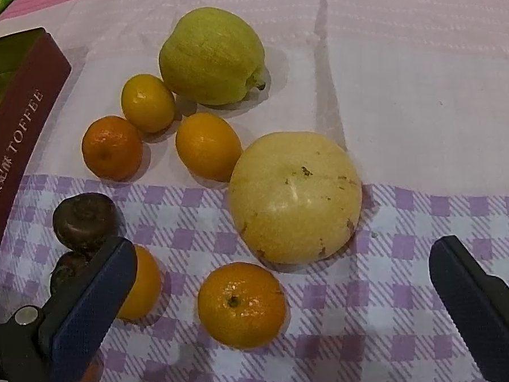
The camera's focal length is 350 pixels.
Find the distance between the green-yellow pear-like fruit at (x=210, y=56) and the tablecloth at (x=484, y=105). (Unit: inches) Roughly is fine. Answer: 7 in
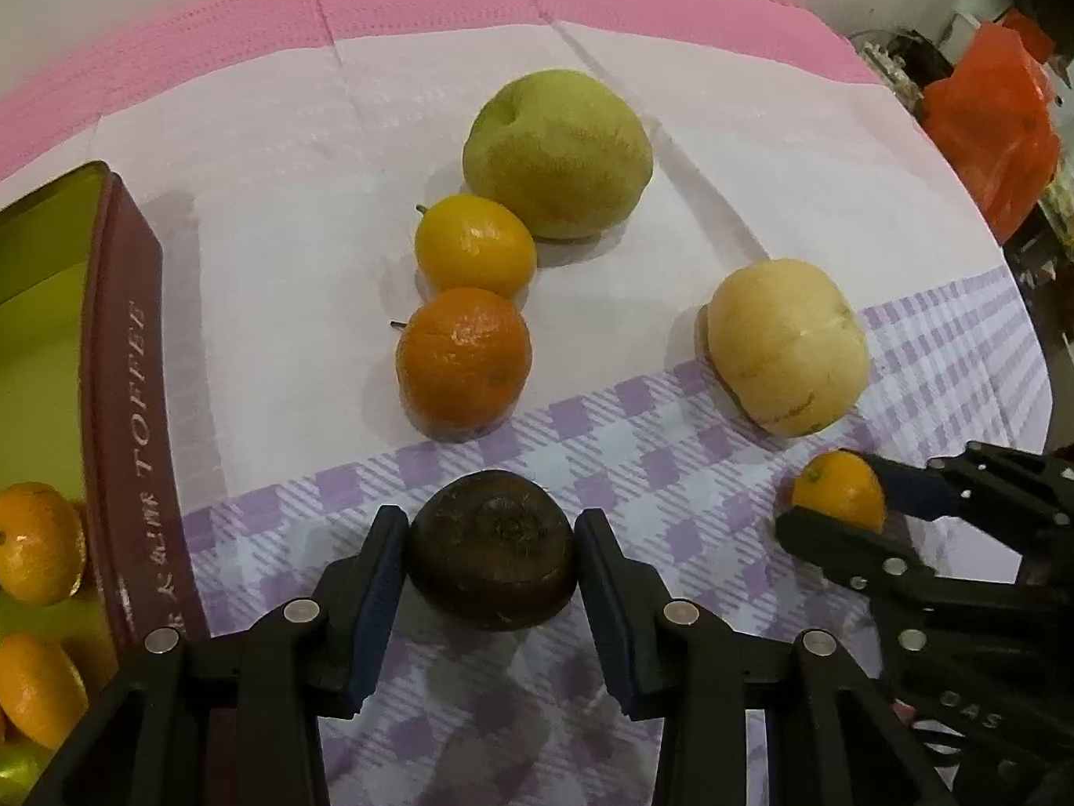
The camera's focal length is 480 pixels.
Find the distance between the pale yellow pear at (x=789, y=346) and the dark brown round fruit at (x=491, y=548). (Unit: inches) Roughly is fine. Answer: 4 in
